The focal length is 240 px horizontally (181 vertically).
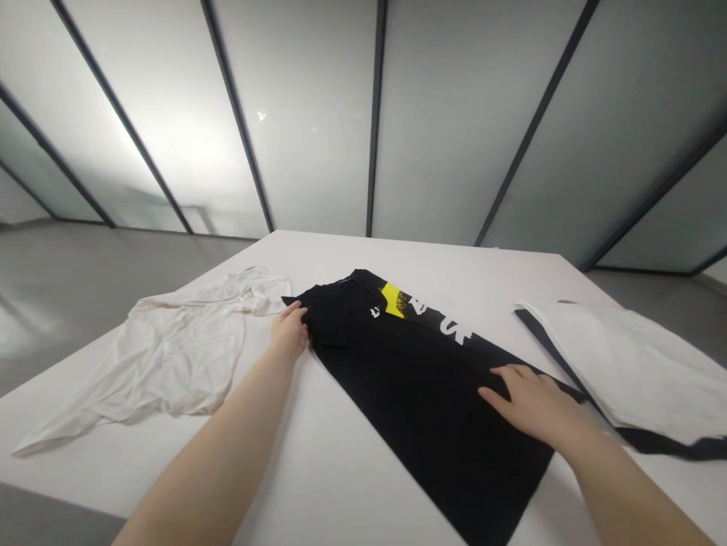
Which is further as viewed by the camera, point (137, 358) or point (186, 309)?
point (186, 309)

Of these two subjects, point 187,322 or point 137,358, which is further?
point 187,322

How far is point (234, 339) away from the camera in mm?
508

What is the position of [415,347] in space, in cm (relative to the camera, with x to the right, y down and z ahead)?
(10.9, 20.9, 49.1)

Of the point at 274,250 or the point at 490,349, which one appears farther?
the point at 274,250

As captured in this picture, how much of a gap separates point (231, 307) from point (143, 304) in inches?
8.67

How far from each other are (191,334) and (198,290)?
16.0 cm

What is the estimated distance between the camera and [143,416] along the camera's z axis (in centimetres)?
36.6

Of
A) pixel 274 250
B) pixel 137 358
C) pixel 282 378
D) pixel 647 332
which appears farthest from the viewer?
pixel 274 250

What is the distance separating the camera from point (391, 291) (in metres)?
0.668

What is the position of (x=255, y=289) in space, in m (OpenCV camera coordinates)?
(-0.300, 0.060, 0.657)

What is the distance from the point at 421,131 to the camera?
1600mm

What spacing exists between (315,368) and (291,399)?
72 mm

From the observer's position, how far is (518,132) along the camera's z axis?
1.514 m

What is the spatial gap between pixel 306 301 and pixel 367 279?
0.670 feet

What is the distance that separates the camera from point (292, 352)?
429 millimetres

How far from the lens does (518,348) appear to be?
49.1cm

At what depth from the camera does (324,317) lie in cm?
57.6

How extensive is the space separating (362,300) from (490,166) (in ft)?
5.901

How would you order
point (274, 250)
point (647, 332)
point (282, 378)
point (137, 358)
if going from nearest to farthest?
1. point (282, 378)
2. point (137, 358)
3. point (647, 332)
4. point (274, 250)

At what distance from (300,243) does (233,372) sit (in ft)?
2.218

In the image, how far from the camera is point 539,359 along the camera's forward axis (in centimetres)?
46.8

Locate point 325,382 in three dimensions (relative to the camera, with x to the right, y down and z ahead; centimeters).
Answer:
(-6.7, 25.9, 41.6)
